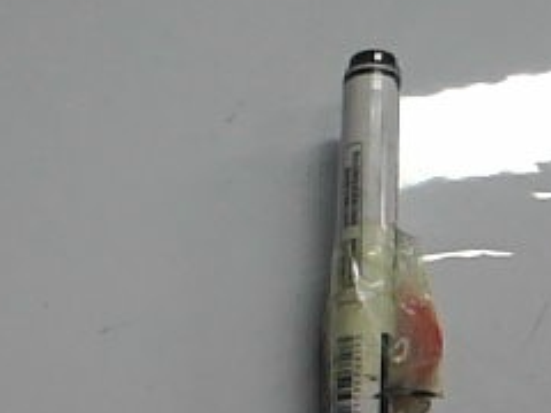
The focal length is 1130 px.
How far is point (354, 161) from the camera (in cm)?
29.0
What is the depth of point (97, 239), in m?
0.314
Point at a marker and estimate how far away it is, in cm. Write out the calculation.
Pixel: (363, 299)
Endpoints: (326, 316), (393, 318)
Size in the image = √((393 - 326)² + (318 - 316)²) = 67 px
Real size ≈ 1.6 cm
Distance from the camera = focal length · real size / size in the image = 1130 · 1.6 / 67 = 27.0 cm
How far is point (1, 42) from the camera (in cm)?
34.0
